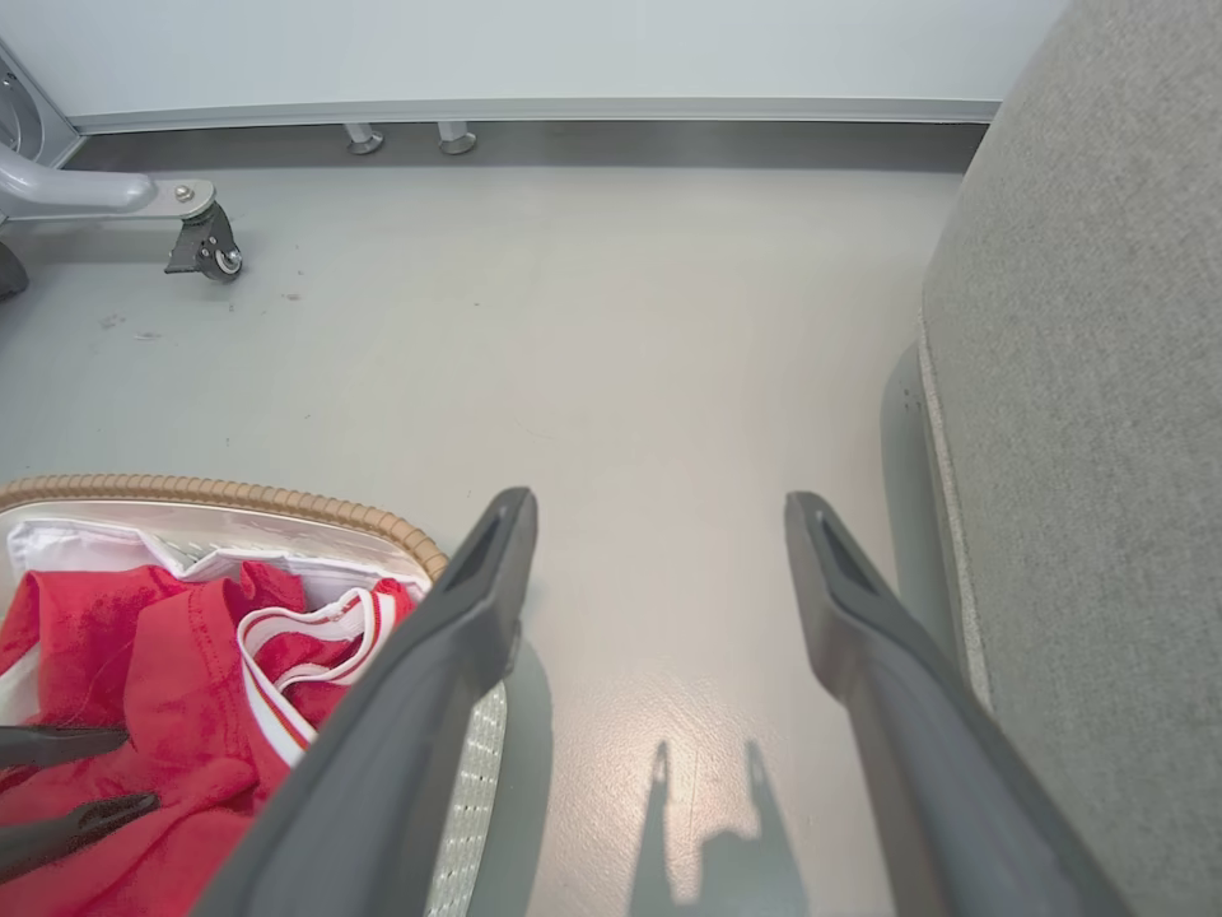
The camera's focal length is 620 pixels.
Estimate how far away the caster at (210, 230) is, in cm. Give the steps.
True size ≈ 6.1 cm
Opposite edges: (203, 272), (215, 203)
Size in the image = √((215 − 203)² + (272 − 203)²) = 70 px
Distance = focal length × true size / size in the image = 620 × 6.1 / 70 = 54.0 cm
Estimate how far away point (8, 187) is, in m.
0.509
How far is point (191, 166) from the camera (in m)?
0.673
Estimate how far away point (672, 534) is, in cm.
41.6
